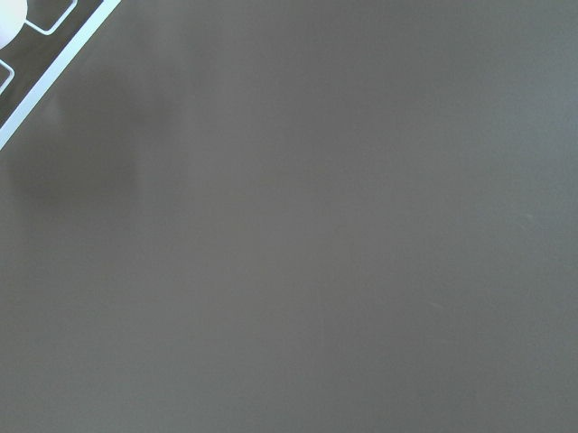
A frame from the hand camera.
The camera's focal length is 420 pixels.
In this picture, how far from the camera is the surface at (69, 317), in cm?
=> Its depth is about 35.8 cm.
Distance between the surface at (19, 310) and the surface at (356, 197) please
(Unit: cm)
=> Looks like 30.5 cm.
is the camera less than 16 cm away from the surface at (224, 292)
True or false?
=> false
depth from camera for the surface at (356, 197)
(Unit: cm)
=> Maybe 34.6 cm.
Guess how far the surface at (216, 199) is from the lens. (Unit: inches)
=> It's roughly 14.0 in from the lens.
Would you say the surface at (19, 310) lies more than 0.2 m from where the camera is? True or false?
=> true
